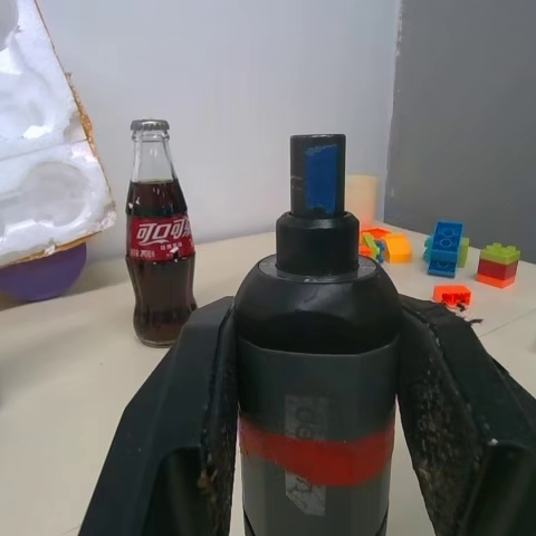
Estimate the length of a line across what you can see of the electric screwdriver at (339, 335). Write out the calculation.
Real span ≈ 3.1 cm
Opposite edges: (236, 335), (399, 335)
Apparent span = 399 − 236 = 163 px
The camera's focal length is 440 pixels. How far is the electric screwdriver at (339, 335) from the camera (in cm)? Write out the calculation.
Depth = focal length × real span ÷ apparent span = 440 × 3.1 ÷ 163 = 8.4 cm
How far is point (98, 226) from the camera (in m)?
0.445
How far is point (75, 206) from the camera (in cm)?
43.0
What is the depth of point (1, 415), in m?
0.292
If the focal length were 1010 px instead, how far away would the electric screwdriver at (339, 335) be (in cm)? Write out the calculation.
Depth = focal length × real span ÷ apparent span = 1010 × 3.1 ÷ 163 = 19.2 cm
